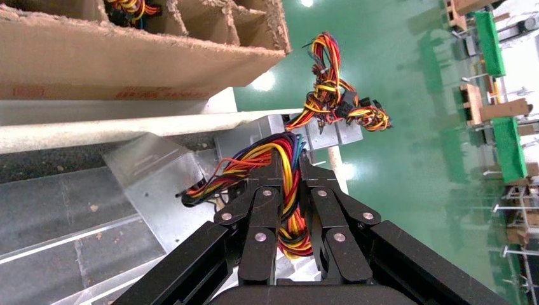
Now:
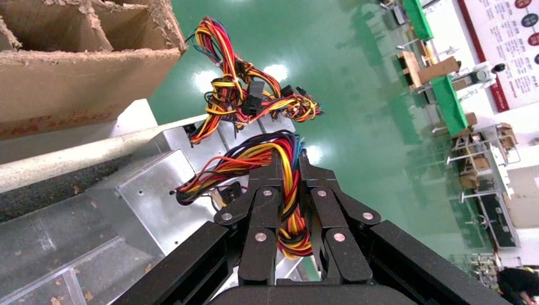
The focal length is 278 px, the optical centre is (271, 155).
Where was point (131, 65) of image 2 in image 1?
[249, 59]
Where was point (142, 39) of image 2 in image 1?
[253, 38]
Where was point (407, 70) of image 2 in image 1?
[468, 104]
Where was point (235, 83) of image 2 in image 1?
[336, 89]
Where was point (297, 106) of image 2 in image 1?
[372, 116]
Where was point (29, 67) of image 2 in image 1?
[191, 50]
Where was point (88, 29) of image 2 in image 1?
[223, 26]
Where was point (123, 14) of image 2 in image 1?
[247, 17]
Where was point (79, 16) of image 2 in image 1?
[218, 15]
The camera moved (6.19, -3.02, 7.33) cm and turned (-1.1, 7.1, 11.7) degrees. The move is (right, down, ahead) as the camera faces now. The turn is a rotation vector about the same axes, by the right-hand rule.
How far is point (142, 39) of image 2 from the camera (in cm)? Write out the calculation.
Same point in image 1: (253, 38)
Lens distortion: small
Corrected for the turn = (253, 38) rotated by (1.1, -7.1, -11.7) degrees = (193, 39)
Parallax in x = 193 - 142 = 51 px
Pixels from centre = 193 - 271 = -78 px
Depth = (focal length * move right - pixels from centre * move ahead) / parallax = (278 * 6.19 - (-78) * 7.33) / 51 = (1720.82 - (-571.74)) / 51 = 2292.56 / 51 = 45.0 cm
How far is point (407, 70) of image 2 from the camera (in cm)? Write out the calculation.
Same point in image 1: (468, 104)
Lens distortion: small
Corrected for the turn = (468, 104) rotated by (1.1, -7.1, -11.7) degrees = (408, 69)
Parallax in x = 408 - 407 = 1 px, too small to triangulate
Estimated depth ~ 457.1 cm
